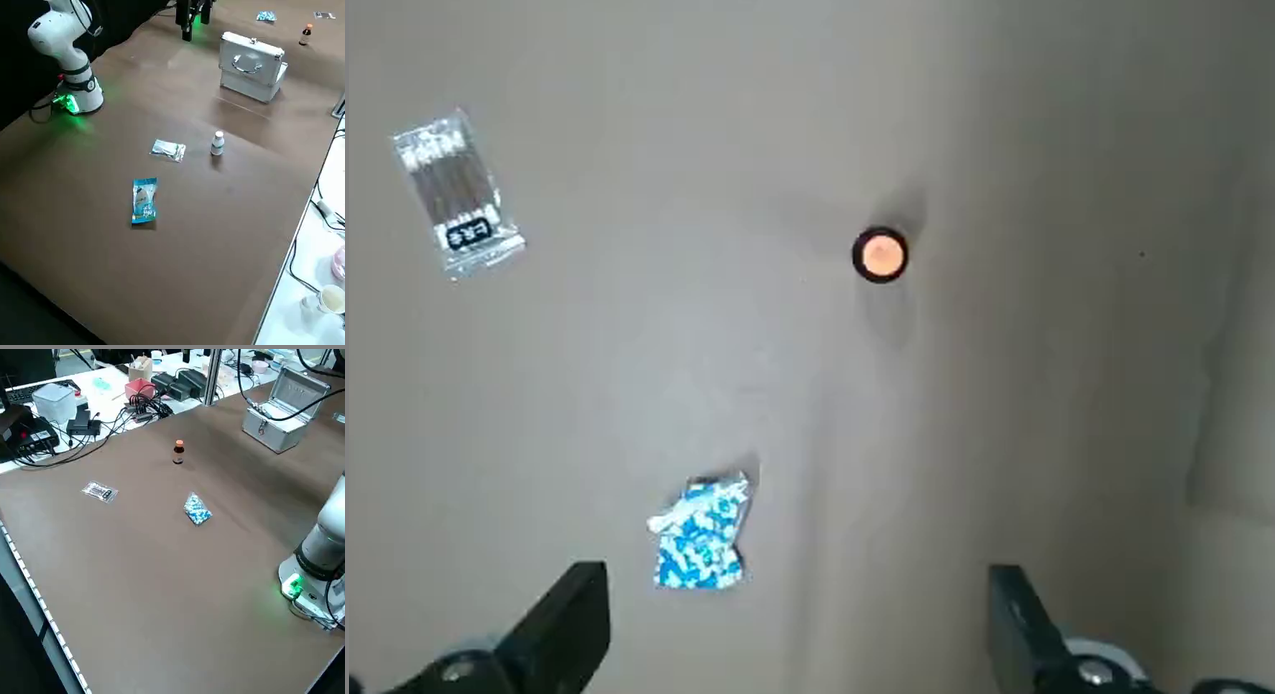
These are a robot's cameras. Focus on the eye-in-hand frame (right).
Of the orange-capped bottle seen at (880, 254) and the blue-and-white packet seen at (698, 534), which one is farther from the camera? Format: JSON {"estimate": "blue-and-white packet"}
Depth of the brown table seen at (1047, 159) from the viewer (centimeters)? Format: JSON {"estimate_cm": 55.0}
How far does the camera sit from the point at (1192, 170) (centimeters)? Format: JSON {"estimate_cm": 54.7}
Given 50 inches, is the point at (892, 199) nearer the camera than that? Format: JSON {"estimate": true}
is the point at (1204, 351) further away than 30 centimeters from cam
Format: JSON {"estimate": true}
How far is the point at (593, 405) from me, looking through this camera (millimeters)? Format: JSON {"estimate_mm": 601}
